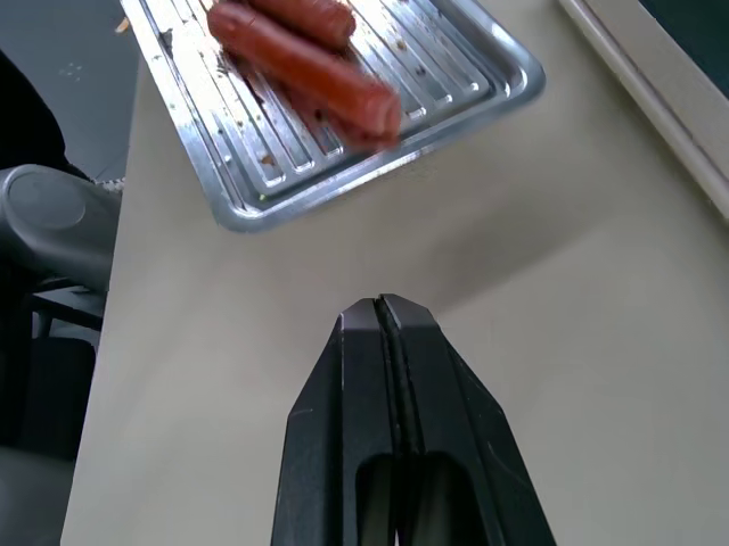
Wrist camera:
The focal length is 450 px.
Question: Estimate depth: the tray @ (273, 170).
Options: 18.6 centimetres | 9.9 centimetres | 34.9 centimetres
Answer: 18.6 centimetres

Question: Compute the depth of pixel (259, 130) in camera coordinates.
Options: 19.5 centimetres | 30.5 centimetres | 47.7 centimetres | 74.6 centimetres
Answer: 19.5 centimetres

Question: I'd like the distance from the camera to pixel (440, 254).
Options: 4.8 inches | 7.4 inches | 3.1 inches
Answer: 7.4 inches

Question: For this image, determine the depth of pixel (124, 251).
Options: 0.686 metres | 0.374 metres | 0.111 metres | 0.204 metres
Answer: 0.204 metres

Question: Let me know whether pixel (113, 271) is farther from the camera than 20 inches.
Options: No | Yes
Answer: No

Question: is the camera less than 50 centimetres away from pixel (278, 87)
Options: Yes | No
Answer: Yes

